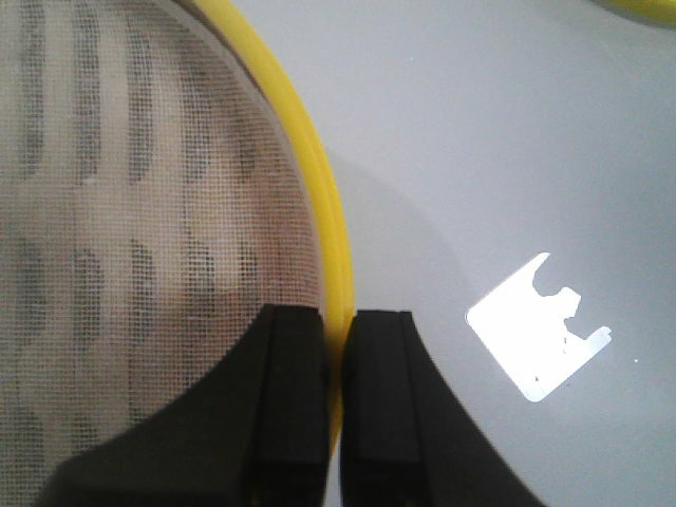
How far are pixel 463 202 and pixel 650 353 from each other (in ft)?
0.37

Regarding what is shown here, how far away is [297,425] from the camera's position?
79mm

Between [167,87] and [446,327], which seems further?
[446,327]

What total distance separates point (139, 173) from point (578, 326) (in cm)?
20.5

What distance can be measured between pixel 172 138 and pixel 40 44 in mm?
51

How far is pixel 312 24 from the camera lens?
0.833ft

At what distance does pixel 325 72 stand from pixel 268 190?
11.9cm

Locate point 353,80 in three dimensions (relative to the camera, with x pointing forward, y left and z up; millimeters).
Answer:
(252, -7, 73)

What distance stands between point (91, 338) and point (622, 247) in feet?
0.77

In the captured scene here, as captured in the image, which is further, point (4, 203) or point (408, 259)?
point (408, 259)

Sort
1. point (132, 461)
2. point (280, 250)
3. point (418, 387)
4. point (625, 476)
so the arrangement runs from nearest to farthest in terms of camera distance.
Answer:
point (132, 461) → point (418, 387) → point (280, 250) → point (625, 476)

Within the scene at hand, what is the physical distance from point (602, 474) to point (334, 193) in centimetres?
21.1

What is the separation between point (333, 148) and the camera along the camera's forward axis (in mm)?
249

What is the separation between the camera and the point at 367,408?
83 mm

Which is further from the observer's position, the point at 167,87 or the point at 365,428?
the point at 167,87

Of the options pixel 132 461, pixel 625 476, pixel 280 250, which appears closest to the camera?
pixel 132 461

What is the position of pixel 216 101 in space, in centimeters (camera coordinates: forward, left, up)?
(15.4, 3.7, 3.8)

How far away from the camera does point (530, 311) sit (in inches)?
9.70

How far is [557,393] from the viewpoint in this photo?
9.59 inches

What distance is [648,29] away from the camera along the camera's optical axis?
0.26m

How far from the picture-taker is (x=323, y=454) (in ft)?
0.24

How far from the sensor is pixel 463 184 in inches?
9.87

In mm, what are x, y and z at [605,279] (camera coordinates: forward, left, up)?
(250, -128, -24)
